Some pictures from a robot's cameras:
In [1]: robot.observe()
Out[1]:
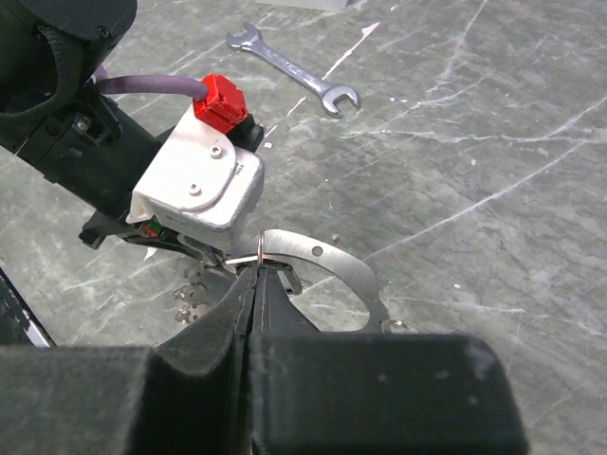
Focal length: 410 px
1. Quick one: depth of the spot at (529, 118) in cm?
35.9
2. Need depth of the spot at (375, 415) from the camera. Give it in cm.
3.0
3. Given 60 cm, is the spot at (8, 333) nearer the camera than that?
Yep
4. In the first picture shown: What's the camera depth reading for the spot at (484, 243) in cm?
32.3
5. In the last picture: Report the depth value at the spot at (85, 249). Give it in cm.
36.6
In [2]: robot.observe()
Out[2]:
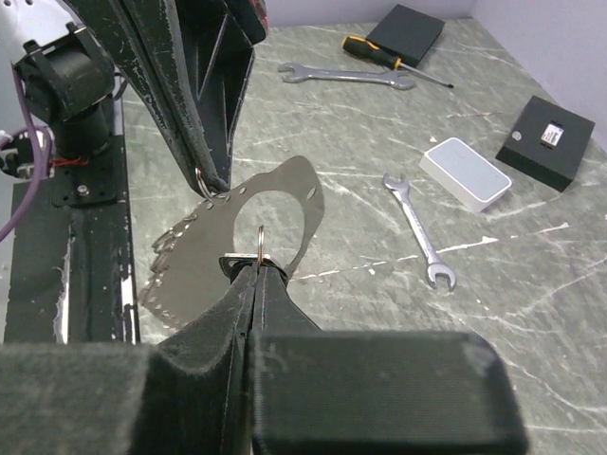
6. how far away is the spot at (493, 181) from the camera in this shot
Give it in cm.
55.5
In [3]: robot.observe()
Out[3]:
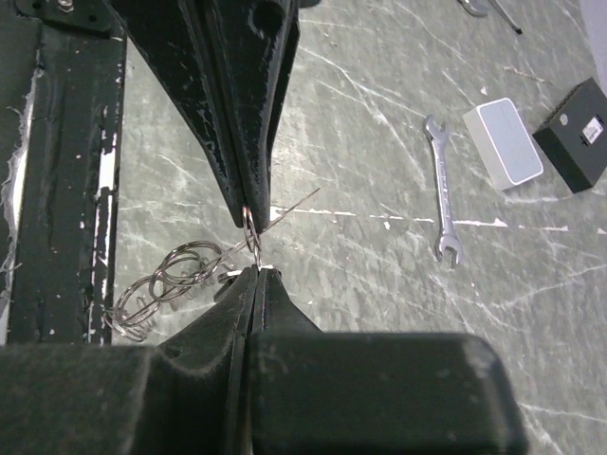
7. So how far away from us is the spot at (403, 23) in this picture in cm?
50.7
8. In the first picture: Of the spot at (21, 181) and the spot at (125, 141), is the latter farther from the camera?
Nope
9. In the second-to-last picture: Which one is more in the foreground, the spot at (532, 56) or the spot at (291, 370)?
spot at (291, 370)
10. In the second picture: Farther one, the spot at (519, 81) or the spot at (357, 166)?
spot at (519, 81)
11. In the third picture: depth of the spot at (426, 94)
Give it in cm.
49.4
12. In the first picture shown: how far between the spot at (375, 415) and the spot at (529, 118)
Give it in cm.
39.2
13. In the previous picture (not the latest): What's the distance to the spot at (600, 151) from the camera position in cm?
66.1
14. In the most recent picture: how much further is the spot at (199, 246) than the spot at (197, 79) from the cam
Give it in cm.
22.5
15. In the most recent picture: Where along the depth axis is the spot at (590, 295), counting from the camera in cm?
54.0
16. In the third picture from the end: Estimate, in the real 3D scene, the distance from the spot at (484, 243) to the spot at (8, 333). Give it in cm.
40.7
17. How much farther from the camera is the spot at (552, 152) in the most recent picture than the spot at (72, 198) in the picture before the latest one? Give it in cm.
10.6
